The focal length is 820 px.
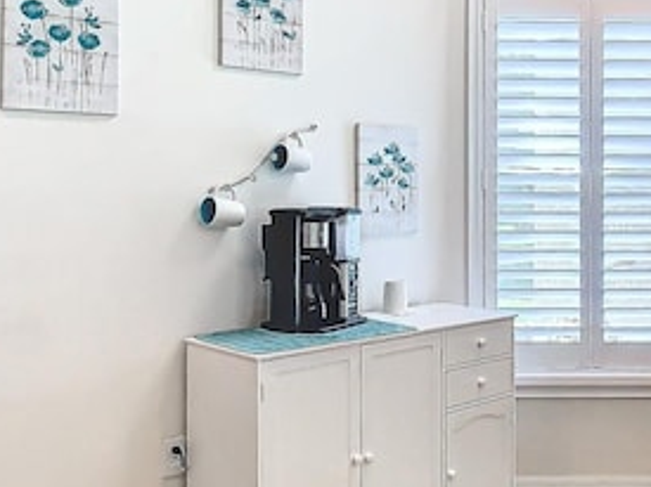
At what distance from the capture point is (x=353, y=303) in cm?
288

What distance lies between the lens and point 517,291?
3444 millimetres

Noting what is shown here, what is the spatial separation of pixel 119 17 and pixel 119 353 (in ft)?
3.45

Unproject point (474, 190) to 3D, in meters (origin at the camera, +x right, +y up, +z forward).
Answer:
(0.66, 0.23, 3.50)

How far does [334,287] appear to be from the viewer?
279 cm

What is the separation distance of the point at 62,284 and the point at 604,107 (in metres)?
2.19

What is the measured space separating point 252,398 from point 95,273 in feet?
2.05

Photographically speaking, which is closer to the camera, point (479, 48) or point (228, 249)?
point (228, 249)

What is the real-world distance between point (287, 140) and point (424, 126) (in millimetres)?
732

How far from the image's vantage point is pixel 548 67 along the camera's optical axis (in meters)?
3.37

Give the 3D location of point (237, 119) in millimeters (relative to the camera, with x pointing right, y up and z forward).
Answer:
(-292, 438, 2928)

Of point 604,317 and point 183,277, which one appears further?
point 604,317

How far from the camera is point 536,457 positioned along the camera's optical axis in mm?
3508

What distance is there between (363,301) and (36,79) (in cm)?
148

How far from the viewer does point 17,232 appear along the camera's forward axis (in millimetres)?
2520

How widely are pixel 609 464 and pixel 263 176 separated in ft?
6.36

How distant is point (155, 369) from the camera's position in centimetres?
277

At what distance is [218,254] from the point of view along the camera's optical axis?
290 cm

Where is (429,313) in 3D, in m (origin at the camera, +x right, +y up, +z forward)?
(0.42, -0.27, 3.21)

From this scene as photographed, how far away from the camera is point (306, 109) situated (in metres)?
3.12

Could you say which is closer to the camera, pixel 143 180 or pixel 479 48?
pixel 143 180
